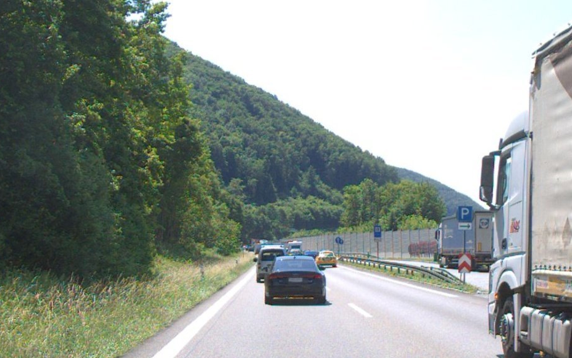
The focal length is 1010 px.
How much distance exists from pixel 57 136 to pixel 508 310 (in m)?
17.0

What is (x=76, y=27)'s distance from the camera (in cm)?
3257

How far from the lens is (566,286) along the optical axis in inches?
460

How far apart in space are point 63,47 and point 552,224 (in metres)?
21.7

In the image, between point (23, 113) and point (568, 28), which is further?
point (23, 113)

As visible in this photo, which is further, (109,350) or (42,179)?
(42,179)

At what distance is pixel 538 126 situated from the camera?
13257mm

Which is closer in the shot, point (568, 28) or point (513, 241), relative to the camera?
point (568, 28)

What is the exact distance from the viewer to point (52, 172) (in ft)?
81.0

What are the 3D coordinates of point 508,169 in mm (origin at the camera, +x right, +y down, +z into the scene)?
(3314, -129, 15024)

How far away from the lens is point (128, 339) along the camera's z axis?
16.0 meters

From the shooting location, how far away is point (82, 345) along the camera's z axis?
44.1ft

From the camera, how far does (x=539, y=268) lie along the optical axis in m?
12.9

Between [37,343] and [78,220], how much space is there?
1296 cm

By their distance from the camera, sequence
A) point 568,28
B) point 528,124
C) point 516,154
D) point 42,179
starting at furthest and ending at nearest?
point 42,179 > point 516,154 > point 528,124 > point 568,28

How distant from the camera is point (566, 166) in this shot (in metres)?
11.8

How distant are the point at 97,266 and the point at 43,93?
567cm

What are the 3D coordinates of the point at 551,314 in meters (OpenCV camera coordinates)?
(3.29, 1.59, 12.39)

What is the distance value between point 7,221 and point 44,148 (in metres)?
2.08

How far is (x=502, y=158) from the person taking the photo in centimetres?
1494

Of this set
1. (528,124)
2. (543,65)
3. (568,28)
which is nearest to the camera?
(568,28)

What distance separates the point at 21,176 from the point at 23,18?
13.3ft

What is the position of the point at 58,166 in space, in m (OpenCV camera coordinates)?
(-6.02, -0.30, 26.66)
